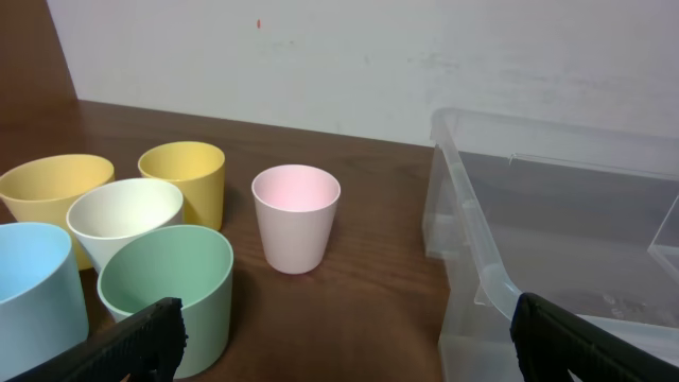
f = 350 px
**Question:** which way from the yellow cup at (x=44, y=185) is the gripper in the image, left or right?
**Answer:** Right

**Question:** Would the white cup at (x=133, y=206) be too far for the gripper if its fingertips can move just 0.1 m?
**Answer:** Yes

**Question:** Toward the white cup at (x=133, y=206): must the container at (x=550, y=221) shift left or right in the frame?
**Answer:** Left

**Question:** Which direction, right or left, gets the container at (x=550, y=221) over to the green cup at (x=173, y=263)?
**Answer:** Left

